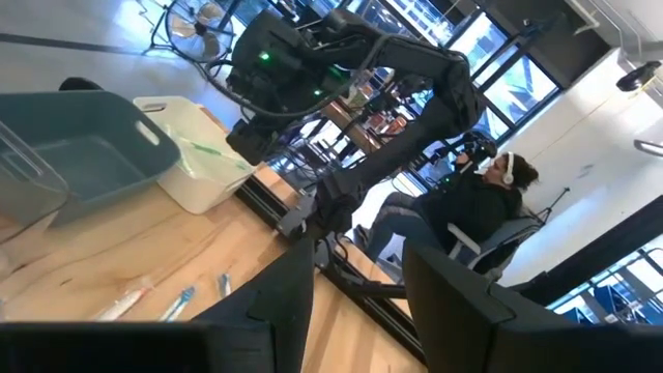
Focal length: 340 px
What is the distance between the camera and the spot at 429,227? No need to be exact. 208 cm.
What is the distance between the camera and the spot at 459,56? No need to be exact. 51 cm.
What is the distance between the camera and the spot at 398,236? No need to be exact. 221 cm.
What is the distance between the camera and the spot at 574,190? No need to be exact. 366 cm.
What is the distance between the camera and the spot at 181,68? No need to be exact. 281 cm.
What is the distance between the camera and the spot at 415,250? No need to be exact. 9 cm.
